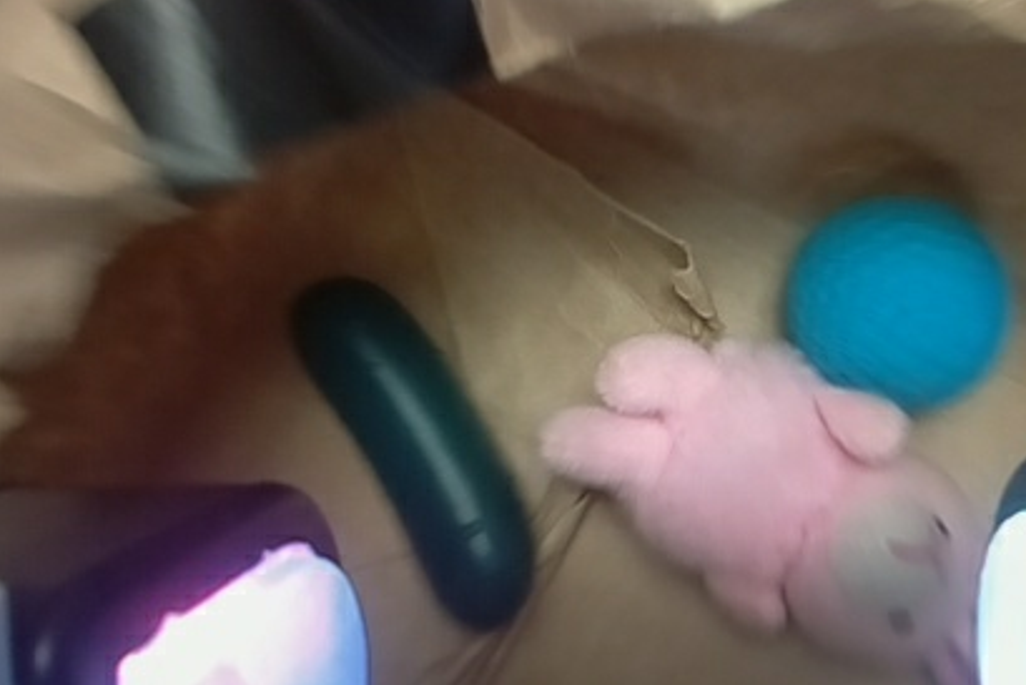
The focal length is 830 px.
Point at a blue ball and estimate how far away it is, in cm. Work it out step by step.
Position in the image: (894, 294)
Opposite edges: (795, 257), (1006, 337)
Span in the image = sqrt((1006 - 795)**2 + (337 - 257)**2) = 226 px
True span ~ 3.9 cm
Depth = focal length * true span / span in the image = 830 * 3.9 / 226 = 14.3 cm
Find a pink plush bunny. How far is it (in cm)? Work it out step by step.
Position in the image: (781, 485)
Opposite edges: (733, 617), (854, 391)
Span in the image = sqrt((854 - 733)**2 + (617 - 391)**2) = 256 px
True span ~ 4.6 cm
Depth = focal length * true span / span in the image = 830 * 4.6 / 256 = 14.9 cm
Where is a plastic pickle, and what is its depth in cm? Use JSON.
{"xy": [415, 450], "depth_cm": 15.1}
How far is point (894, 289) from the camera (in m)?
0.142
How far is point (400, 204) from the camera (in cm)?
17.8
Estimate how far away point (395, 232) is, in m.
0.177
